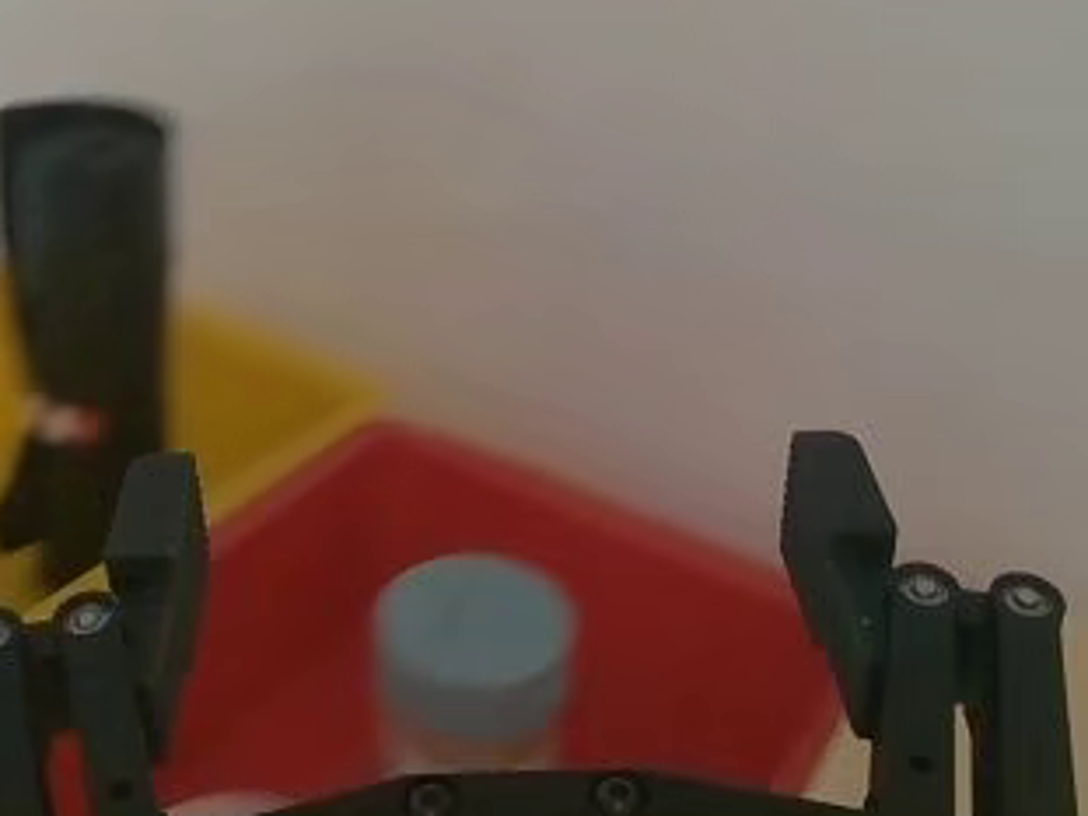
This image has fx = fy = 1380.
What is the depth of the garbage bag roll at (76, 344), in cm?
41.3
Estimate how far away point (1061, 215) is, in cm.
35.5
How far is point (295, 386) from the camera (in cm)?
48.0
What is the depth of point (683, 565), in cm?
39.3
